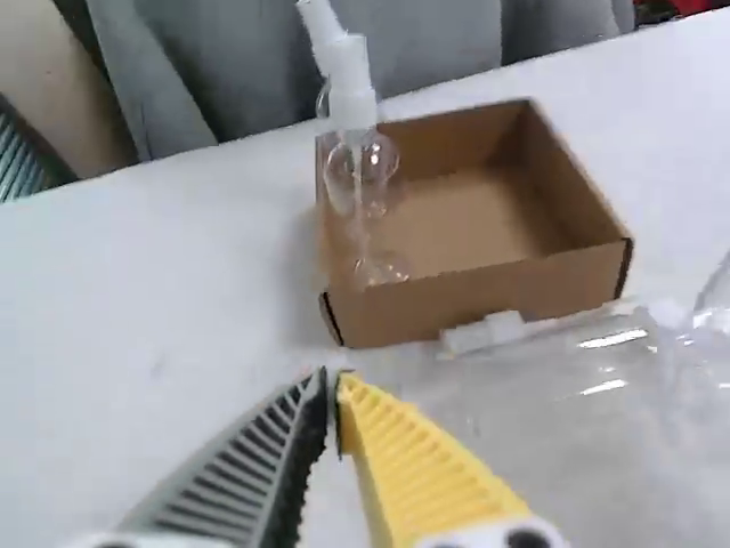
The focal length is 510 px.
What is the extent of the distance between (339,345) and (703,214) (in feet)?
0.828

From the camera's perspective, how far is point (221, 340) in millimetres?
338

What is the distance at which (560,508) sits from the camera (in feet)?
0.729

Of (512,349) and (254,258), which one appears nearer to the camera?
(512,349)

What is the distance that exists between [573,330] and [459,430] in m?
0.086

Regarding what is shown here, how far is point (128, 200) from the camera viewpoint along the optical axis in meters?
0.486

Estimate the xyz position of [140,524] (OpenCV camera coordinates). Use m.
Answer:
(-0.035, 0.039, 0.080)

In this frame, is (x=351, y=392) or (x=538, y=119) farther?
(x=538, y=119)

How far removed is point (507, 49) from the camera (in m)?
0.630

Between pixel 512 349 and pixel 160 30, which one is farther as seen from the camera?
pixel 160 30

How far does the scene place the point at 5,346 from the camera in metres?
0.369

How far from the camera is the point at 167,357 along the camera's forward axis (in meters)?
0.335

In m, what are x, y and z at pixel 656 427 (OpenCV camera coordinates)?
(0.133, 0.070, 0.238)

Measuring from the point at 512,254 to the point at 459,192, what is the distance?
0.079m

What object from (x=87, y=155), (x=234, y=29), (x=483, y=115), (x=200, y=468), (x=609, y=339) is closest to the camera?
(x=200, y=468)

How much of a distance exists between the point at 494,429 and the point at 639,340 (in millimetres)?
91

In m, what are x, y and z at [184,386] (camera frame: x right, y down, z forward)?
(-0.111, 0.068, 0.315)

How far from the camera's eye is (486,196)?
0.387 m

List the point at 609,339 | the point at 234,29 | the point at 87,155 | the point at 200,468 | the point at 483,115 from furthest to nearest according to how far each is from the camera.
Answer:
the point at 87,155
the point at 234,29
the point at 483,115
the point at 609,339
the point at 200,468

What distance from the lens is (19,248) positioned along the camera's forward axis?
456mm

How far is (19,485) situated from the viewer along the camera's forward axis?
28.4 centimetres

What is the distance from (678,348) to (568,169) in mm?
123

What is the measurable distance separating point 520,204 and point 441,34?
26.4 cm
